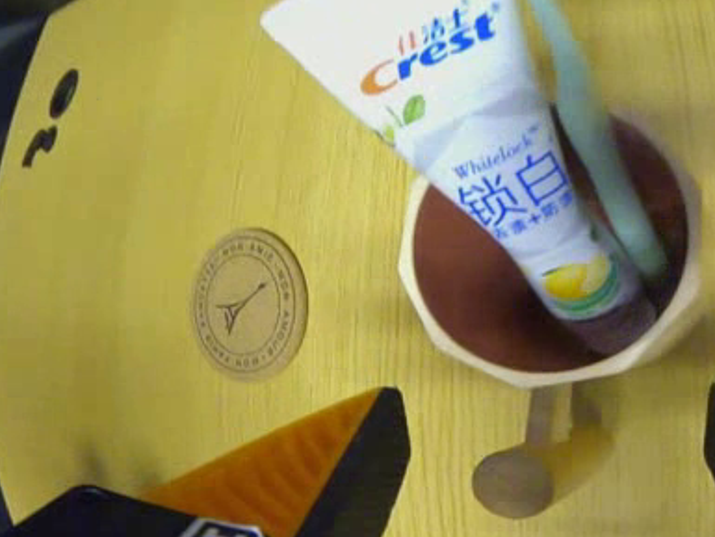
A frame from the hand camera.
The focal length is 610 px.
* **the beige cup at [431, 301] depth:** 0.145 m
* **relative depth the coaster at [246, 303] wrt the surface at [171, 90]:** -0.079 m
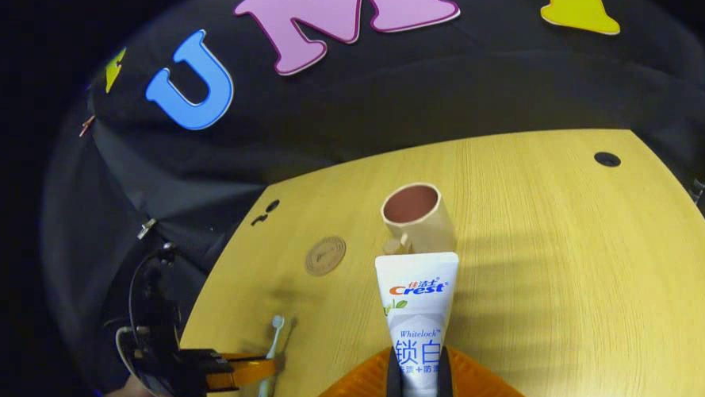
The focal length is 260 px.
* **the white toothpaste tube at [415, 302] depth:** 0.116 m
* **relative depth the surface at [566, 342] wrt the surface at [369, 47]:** -0.255 m
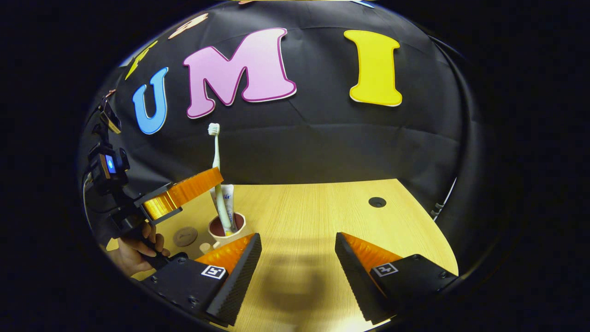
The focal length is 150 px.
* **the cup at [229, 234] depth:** 0.213 m
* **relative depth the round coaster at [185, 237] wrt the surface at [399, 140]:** -0.098 m
